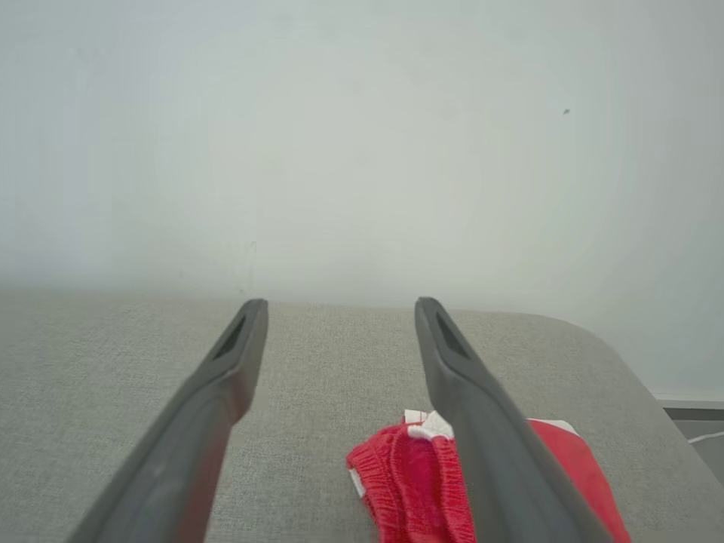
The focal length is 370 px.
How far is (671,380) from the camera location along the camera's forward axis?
66.7 cm

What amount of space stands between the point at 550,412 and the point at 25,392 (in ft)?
1.423

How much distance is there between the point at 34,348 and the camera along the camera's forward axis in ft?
1.052

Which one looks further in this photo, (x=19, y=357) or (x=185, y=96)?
(x=185, y=96)

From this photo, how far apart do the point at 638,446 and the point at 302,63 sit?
48.9 cm

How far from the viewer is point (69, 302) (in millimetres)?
387

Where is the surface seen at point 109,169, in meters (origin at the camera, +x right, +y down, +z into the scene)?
(-0.330, -0.134, 0.466)

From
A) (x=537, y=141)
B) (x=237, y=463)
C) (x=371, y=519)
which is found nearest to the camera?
(x=371, y=519)

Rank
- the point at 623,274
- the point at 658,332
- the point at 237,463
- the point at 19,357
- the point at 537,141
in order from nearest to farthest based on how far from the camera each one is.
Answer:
the point at 237,463 → the point at 19,357 → the point at 537,141 → the point at 623,274 → the point at 658,332

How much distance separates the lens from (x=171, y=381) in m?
0.303

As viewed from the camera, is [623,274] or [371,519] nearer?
[371,519]

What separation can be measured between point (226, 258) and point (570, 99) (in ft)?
1.597

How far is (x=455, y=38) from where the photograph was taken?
0.393 meters

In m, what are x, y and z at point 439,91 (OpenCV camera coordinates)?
(0.088, -0.205, 0.419)

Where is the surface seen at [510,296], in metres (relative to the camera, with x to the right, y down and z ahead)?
(0.225, 0.038, 0.567)

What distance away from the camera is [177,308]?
1.284ft

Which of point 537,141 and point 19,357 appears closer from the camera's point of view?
point 19,357

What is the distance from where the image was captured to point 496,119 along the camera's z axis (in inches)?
17.09

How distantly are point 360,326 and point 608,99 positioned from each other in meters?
0.386

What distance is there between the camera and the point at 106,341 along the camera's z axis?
33.7 cm

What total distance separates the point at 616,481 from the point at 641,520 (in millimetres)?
28

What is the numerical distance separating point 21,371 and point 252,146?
12.75 inches

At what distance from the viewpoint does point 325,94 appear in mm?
420
